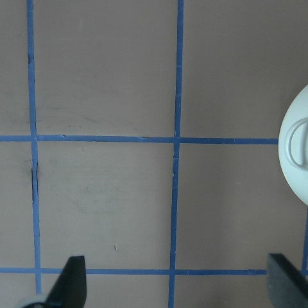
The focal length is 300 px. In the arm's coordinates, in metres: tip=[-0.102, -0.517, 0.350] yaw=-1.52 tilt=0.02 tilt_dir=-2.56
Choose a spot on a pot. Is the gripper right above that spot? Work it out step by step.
Pot: at (303, 173)
Where the gripper would land: (156, 163)
Gap right in the image ≈ 0.207 m
Gap up in the image ≈ -0.004 m
Image right, in the arm's axes = (cos(yaw), sin(yaw)) = (cos(-1.52), sin(-1.52)) = (0.051, -0.999)
Image up, in the arm's axes = (-sin(yaw), cos(yaw)) = (0.999, 0.051)
Move = gap right * image right + gap up * image up = 0.207 * (0.051, -0.999) + (-0.004) * (0.999, 0.051) = (0.007, -0.207) m
New position = tip + move = (-0.102, -0.517) + (0.007, -0.207) = (-0.095, -0.724) m
Distance to move = sqrt(0.007^2 + (-0.207)^2) = 0.207 m
Lined up (within 0.02 m)? 0.207 >= 0.02, so no
